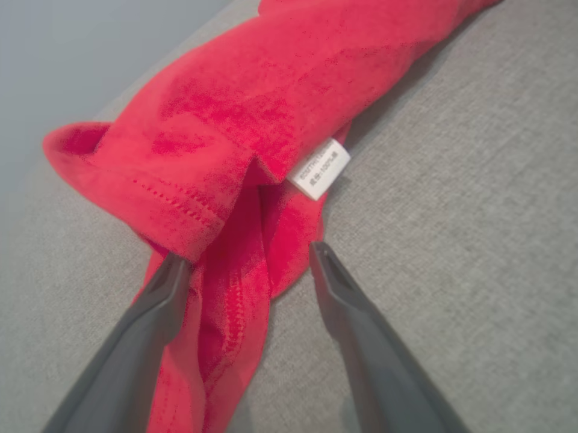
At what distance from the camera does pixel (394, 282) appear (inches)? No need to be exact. 5 inches or so.
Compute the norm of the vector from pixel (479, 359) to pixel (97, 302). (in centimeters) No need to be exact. Around 17 centimeters, point to point.
